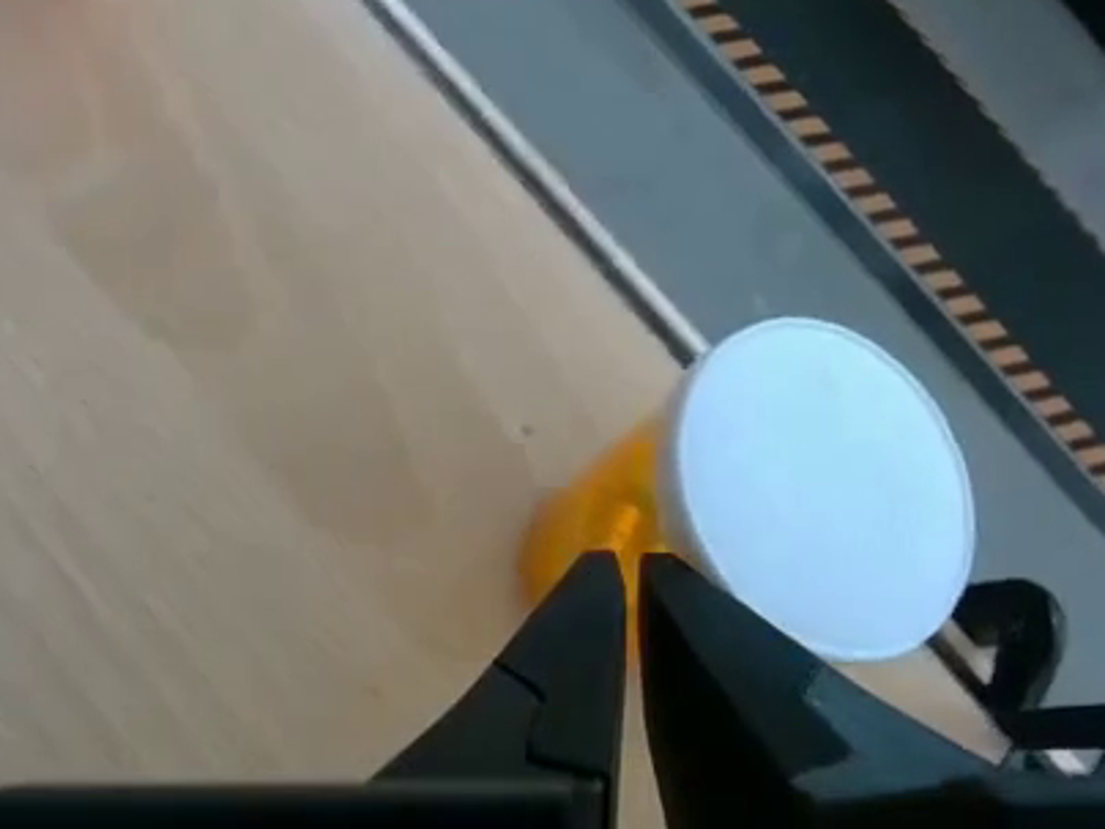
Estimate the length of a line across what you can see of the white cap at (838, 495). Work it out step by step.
Physical span ≈ 4.4 cm
Opposite edges: (687, 379), (961, 589)
Span in pixels = sqrt((961 - 687)^2 + (589 - 379)^2) = 345 px
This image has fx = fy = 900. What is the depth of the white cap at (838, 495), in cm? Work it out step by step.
Depth = focal length * physical span / span in pixels = 900 * 4.4 / 345 = 11.5 cm
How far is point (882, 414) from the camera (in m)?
0.115
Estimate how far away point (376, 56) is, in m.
0.184
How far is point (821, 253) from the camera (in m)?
1.535
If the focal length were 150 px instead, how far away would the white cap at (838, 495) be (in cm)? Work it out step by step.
Depth = focal length * physical span / span in pixels = 150 * 4.4 / 345 = 1.9 cm
